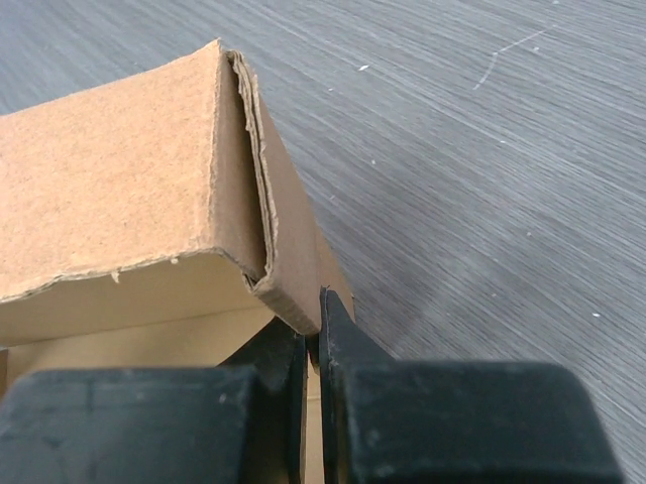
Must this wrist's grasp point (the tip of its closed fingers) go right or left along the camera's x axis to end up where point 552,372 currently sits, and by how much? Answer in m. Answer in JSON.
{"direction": "right", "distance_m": 0.023}

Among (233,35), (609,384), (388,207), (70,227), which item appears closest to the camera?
(70,227)

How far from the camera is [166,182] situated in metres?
0.085

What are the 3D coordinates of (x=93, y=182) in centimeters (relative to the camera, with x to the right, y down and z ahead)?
(-5.3, -1.5, 9.3)

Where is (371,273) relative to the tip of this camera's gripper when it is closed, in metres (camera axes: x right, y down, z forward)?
(0.036, -0.001, 0.099)

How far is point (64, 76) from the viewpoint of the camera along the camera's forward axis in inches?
15.43

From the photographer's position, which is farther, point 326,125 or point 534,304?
point 326,125

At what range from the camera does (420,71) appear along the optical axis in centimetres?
27.1

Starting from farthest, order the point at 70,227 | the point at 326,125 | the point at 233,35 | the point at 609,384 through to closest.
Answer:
the point at 233,35, the point at 326,125, the point at 609,384, the point at 70,227

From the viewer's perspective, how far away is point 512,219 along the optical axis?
9.03 inches

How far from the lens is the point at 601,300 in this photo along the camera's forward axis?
206mm

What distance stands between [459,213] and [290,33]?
0.199 metres

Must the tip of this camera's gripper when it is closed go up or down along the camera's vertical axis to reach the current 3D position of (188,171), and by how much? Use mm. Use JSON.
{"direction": "up", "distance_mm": 34}

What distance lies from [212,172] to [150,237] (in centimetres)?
1.8

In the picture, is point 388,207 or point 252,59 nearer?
point 388,207

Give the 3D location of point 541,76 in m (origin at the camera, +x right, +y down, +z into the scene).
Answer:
(0.139, -0.106, 0.244)

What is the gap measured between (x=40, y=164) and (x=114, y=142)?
2.3cm

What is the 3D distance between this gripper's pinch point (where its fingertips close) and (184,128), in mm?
79

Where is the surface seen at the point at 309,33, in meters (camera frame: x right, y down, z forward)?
(-0.006, -0.167, 0.309)

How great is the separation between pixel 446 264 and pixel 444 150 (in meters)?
0.074

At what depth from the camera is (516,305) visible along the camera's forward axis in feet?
0.716

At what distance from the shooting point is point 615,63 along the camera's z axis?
232 millimetres

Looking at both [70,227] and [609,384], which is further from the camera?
[609,384]

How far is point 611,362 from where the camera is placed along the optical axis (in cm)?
19.8

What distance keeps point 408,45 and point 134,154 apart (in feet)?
0.804

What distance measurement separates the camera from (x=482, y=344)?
0.219 meters

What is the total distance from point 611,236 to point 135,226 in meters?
0.235
